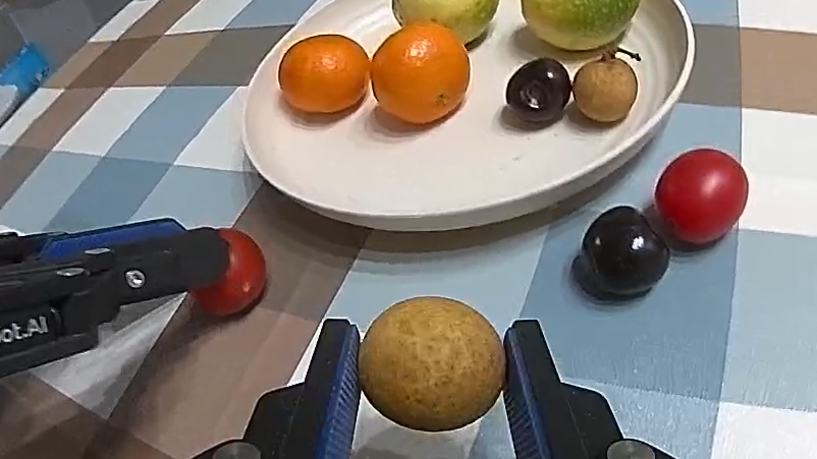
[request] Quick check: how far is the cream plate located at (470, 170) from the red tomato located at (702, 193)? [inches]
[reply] 3.6
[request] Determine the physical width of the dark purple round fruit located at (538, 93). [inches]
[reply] 1.0
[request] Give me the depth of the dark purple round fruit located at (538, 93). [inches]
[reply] 9.3
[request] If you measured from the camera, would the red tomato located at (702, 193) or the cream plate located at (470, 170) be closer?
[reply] red tomato
